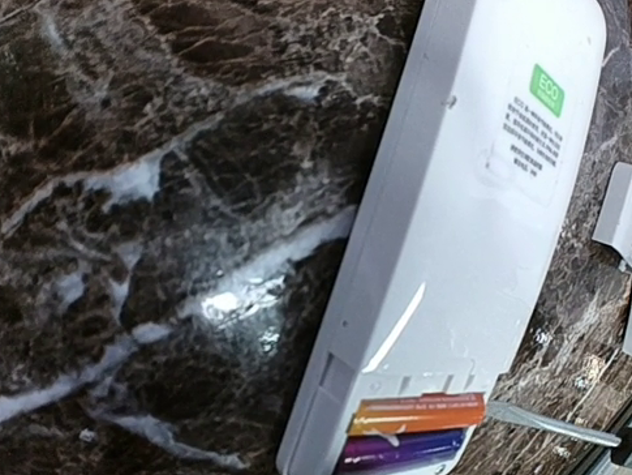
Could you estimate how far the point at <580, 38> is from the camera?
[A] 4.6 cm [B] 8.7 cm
B
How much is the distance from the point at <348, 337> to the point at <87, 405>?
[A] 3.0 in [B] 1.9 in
B
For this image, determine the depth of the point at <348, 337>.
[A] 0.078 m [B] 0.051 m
A
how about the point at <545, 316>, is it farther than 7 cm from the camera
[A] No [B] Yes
B
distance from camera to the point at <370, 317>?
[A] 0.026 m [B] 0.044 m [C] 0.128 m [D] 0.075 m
D
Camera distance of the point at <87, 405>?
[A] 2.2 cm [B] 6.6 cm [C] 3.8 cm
B
